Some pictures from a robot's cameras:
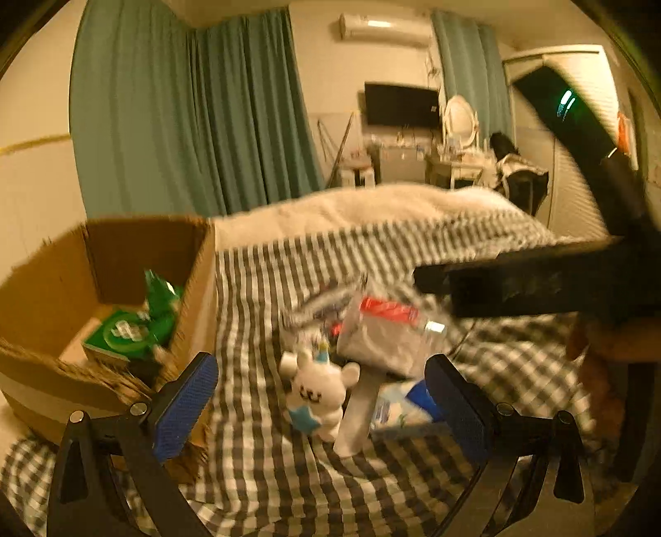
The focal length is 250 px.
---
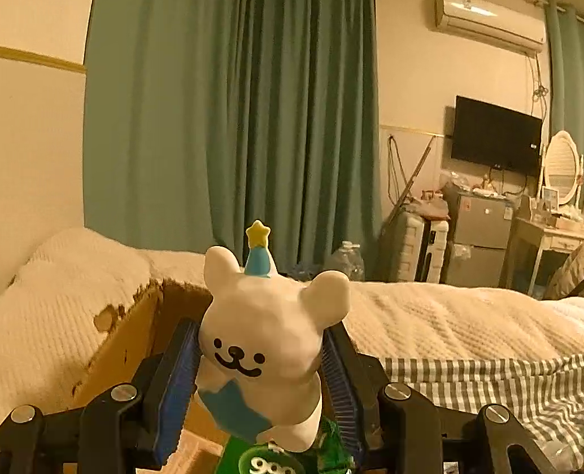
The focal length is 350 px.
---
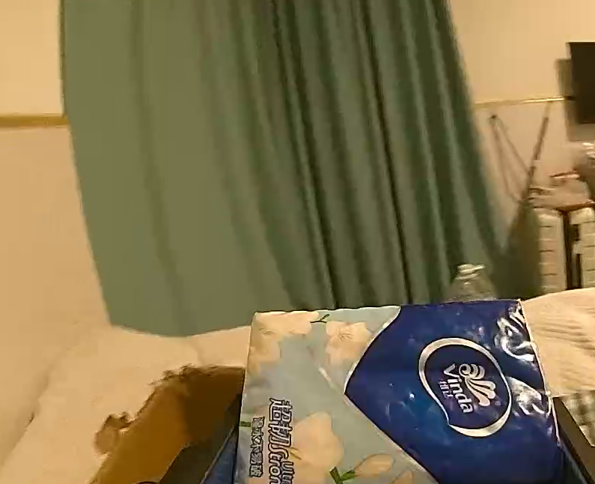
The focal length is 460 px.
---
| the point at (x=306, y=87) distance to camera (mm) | 2390 |
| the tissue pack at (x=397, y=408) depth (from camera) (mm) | 92 |
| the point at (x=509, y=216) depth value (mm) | 2153 |
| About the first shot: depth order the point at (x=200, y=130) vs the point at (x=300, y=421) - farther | point at (x=200, y=130) |
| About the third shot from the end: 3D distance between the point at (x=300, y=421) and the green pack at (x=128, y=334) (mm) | 176 |
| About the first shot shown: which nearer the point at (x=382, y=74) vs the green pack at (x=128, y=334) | green pack at (x=128, y=334) |
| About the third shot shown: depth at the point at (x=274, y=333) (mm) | 113 |
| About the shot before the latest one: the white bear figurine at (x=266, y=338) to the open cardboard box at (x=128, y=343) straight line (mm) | 236 |
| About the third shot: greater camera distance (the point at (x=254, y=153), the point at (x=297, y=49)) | point at (x=297, y=49) |
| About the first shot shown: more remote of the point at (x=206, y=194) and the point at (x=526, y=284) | point at (x=206, y=194) |
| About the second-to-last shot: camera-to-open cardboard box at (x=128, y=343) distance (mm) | 281 |
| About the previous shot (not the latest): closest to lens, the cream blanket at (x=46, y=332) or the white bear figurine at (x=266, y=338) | white bear figurine |
